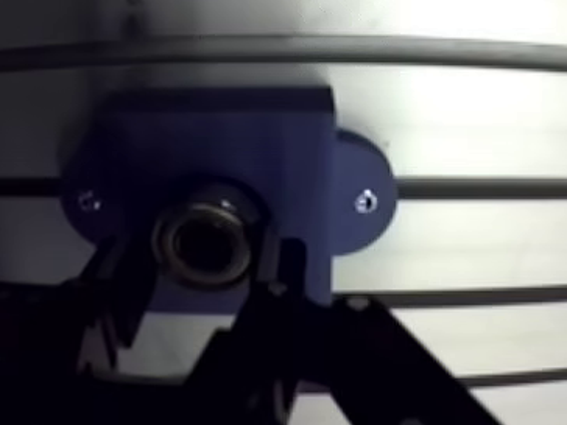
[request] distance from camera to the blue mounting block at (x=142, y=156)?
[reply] 17.7 cm
